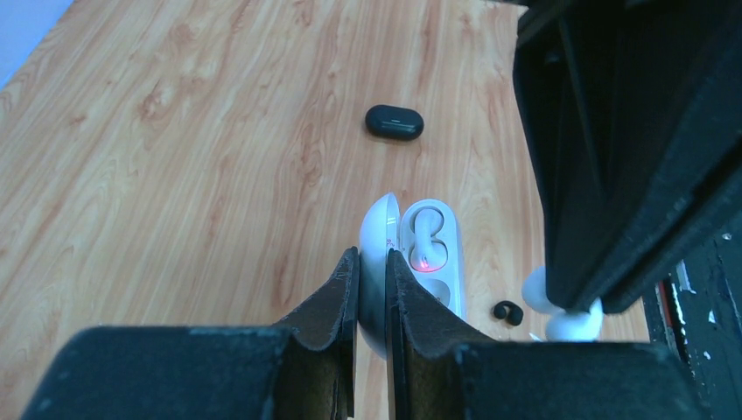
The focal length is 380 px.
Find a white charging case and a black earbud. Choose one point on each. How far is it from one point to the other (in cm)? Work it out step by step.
White charging case: at (388, 234), depth ≈ 14.3 cm
Black earbud: at (506, 311), depth ≈ 36.2 cm
Gap across the image ≈ 14.7 cm
Depth gap = 36.2 − 14.3 = 21.9 cm
Distance = √(gap across the image² + depth gap²) = √(14.7² + 21.9²) = 26.4 cm
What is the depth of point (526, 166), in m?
0.45
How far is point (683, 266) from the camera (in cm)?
41.2
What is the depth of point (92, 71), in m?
0.42
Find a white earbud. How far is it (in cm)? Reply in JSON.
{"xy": [429, 255], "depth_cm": 14.8}
